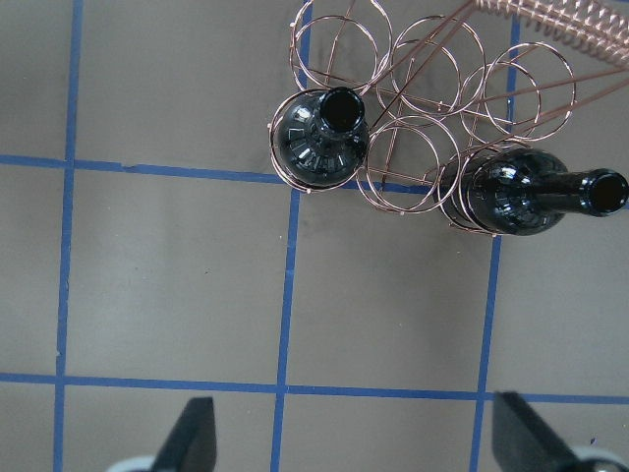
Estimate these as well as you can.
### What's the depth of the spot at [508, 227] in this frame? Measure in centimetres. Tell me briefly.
The range from the camera to the spot at [508, 227] is 36.7 centimetres.

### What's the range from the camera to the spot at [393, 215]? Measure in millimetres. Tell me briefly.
The spot at [393, 215] lies at roughly 520 millimetres from the camera.

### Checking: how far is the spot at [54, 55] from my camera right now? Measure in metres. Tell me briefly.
Measured from the camera, the spot at [54, 55] is 0.479 metres away.

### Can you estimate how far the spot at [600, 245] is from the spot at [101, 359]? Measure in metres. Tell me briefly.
distance from the spot at [101, 359] to the spot at [600, 245] is roughly 0.593 metres

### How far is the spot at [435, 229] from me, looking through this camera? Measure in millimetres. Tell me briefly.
The distance between the lens and the spot at [435, 229] is 524 millimetres.

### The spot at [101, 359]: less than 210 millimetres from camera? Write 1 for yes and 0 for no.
0

